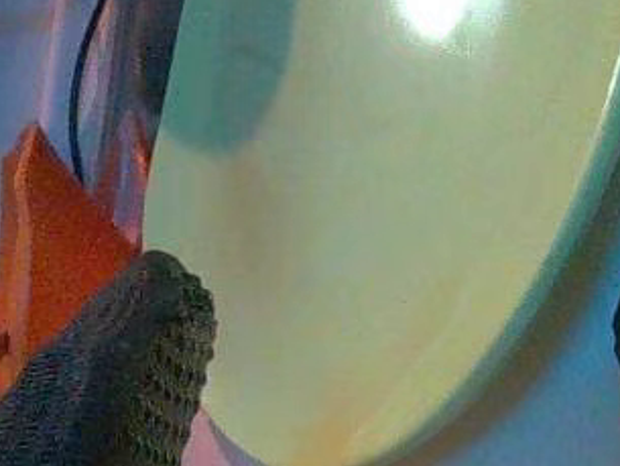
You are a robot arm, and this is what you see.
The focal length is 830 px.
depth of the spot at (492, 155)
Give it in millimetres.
About 137 millimetres from the camera.

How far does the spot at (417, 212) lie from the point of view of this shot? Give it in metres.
Close to 0.159 metres.

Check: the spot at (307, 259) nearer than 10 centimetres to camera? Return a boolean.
false

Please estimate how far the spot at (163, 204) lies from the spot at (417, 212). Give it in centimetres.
About 16.8 centimetres, straight-line.

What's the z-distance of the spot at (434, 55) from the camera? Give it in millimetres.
165 millimetres.

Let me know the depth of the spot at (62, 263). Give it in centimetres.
About 35.6 centimetres from the camera.

